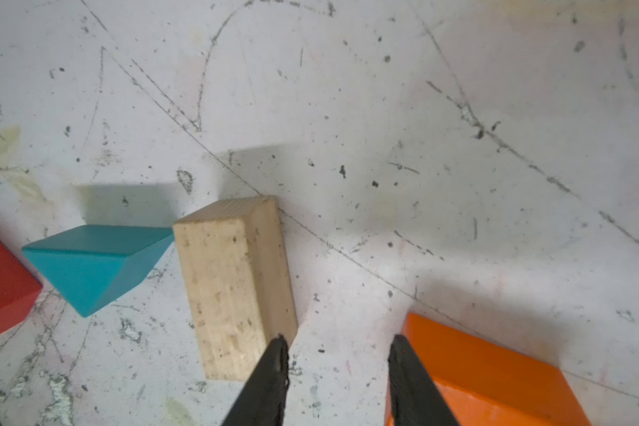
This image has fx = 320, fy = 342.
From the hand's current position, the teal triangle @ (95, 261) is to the left.
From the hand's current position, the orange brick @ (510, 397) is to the right.
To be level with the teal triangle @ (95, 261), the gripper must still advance 3.4 centimeters.
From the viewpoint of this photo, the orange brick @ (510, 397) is 10.2 centimeters away.
